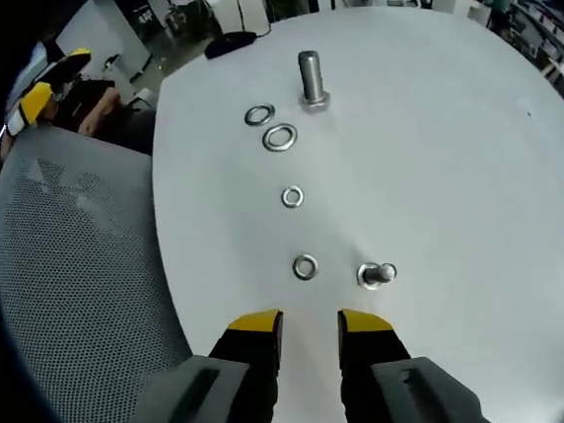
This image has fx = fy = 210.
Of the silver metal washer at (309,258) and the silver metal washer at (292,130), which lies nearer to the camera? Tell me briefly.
The silver metal washer at (309,258) is in front.
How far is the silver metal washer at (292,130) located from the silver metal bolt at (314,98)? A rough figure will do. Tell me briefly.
~4 centimetres
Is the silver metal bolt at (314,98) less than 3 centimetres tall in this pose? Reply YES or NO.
NO
